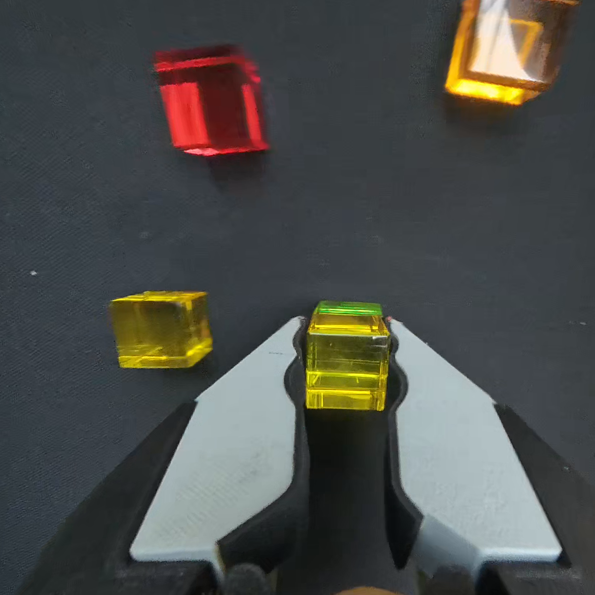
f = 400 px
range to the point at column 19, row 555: 19.0 centimeters
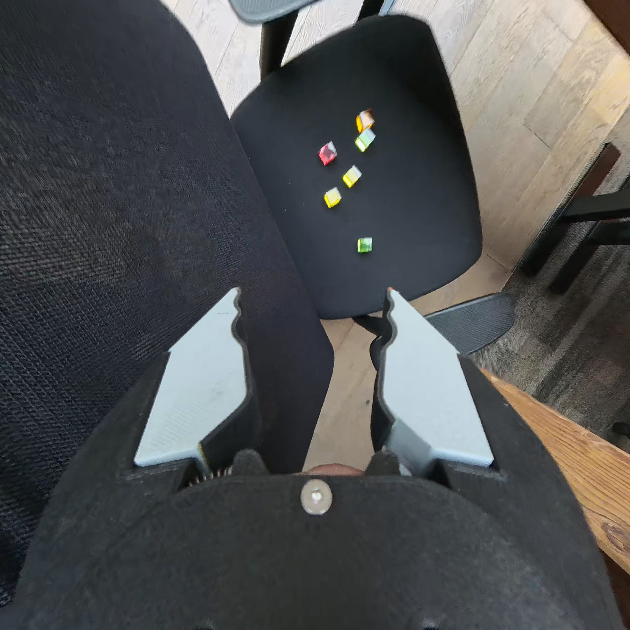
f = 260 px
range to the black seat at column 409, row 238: 57.0 centimeters
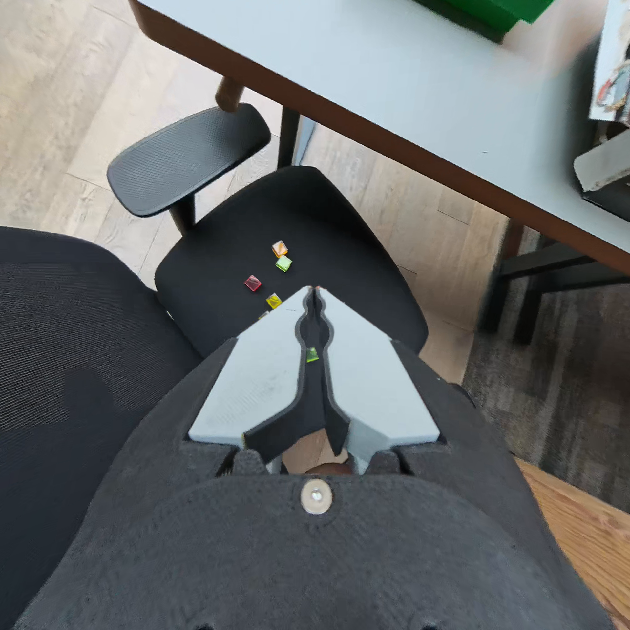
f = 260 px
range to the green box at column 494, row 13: 28.6 centimeters
